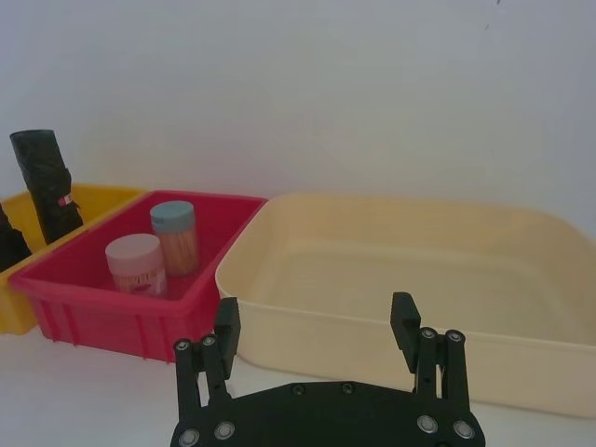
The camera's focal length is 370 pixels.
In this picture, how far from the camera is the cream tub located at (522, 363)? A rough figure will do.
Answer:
10 inches
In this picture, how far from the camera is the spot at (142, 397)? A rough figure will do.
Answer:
12 inches
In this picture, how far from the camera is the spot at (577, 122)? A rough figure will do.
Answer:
17 inches
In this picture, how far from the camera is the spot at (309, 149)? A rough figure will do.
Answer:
20 inches
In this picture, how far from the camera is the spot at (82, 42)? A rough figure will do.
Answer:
20 inches
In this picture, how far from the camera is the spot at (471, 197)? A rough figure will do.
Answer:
20 inches
